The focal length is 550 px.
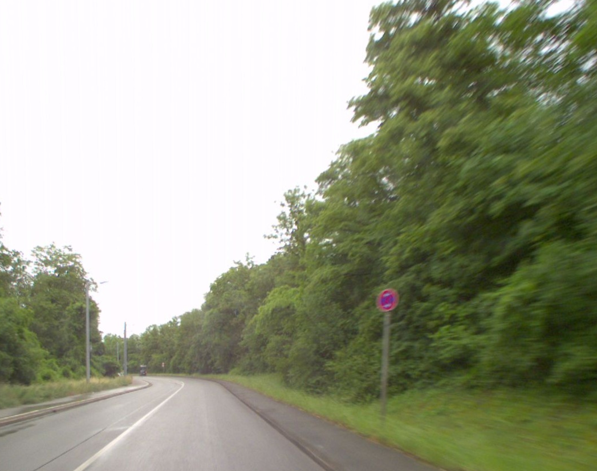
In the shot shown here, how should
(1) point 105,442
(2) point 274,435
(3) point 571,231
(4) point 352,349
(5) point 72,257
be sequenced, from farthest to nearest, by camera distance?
(5) point 72,257, (4) point 352,349, (3) point 571,231, (2) point 274,435, (1) point 105,442

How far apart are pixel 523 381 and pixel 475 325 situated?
340cm

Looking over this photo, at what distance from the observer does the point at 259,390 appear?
1176 inches

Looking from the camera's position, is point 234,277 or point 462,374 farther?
point 234,277

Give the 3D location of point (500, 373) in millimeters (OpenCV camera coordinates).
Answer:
(4657, 3279, 13756)

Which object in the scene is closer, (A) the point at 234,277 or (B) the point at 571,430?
(B) the point at 571,430

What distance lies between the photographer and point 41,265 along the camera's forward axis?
66.9 metres

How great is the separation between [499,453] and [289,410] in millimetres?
10626

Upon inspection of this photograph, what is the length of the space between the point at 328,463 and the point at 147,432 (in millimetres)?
6189

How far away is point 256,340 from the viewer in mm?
57139

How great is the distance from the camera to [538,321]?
11.5 metres

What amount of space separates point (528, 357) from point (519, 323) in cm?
91

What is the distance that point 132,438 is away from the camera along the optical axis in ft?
36.5

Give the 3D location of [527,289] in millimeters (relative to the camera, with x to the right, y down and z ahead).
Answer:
(4316, 1148, 11793)

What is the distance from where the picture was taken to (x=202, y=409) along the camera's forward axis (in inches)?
764

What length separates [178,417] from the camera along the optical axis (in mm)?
16442

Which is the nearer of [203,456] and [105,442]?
[203,456]

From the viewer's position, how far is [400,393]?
1822 cm

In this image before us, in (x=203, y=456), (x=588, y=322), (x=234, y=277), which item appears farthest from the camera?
(x=234, y=277)

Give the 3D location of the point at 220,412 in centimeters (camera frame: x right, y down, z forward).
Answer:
(-273, 600, 1841)

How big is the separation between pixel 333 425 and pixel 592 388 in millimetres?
4812

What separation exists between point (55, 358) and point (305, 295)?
105ft

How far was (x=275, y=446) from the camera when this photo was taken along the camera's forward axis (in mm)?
9955
